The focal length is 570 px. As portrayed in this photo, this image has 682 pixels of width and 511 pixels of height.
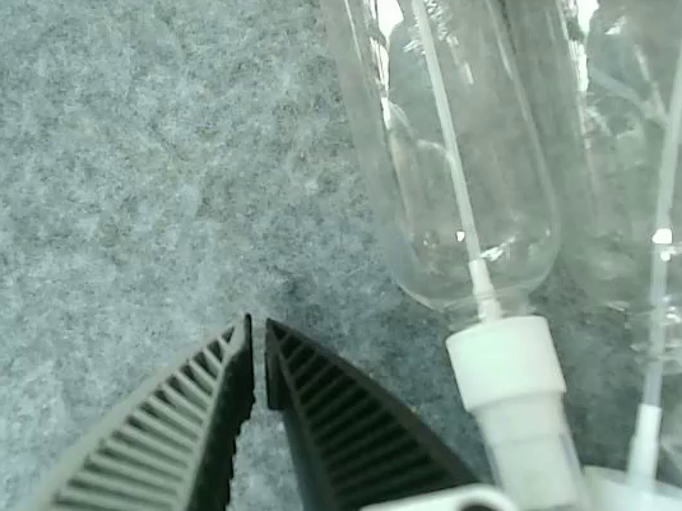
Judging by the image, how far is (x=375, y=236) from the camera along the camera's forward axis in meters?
0.164

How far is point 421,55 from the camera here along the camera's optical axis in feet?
0.519

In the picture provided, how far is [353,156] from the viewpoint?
0.552ft

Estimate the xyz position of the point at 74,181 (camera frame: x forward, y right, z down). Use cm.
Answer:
(17.6, -8.2, -2.3)

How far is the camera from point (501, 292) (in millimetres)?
143

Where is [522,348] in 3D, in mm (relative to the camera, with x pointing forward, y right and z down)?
(126, 39, 20)

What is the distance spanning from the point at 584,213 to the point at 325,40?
90 millimetres

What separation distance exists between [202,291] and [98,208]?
0.042m

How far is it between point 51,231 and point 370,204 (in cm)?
9.8

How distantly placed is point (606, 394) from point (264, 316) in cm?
9.4

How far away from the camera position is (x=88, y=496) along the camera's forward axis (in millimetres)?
82

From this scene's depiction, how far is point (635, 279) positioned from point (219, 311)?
111mm

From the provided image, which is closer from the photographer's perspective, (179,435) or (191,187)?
(179,435)

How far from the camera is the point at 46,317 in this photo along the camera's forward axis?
0.555 ft

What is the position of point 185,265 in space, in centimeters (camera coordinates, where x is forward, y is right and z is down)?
(16.9, -4.6, 0.3)

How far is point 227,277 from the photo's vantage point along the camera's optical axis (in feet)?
0.543

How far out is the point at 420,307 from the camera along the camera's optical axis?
163mm

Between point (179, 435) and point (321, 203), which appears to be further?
point (321, 203)

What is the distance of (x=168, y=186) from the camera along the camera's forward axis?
173 millimetres

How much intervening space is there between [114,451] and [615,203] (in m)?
0.127

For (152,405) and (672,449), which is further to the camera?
(672,449)
